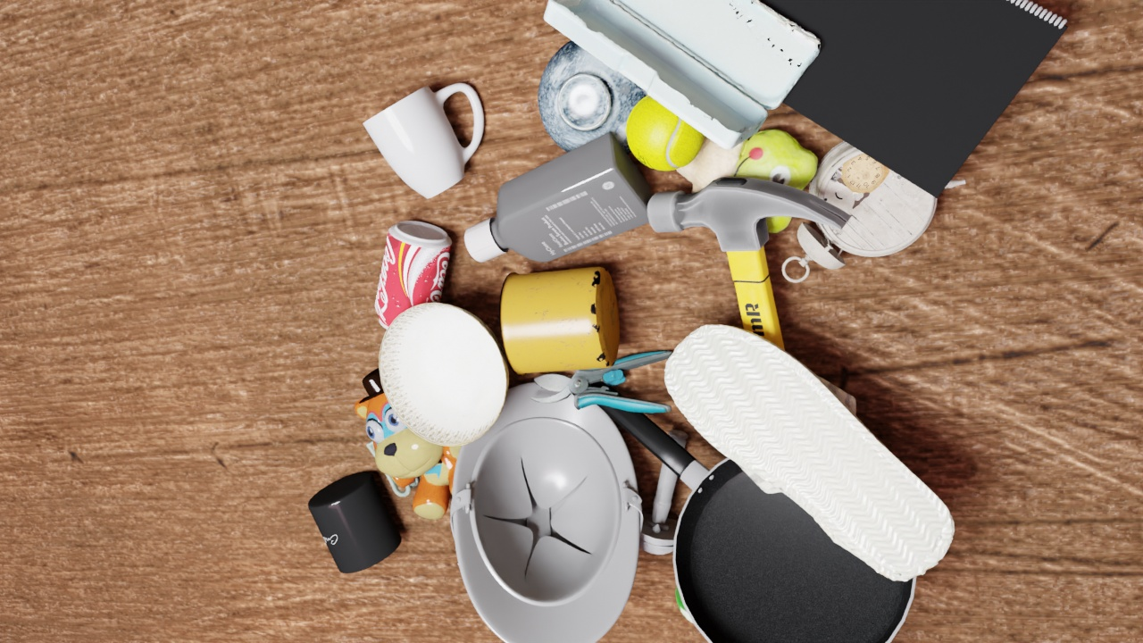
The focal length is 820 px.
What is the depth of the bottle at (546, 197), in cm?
75.9
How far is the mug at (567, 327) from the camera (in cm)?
79.2
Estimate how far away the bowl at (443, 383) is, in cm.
81.3
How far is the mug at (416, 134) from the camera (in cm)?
78.2
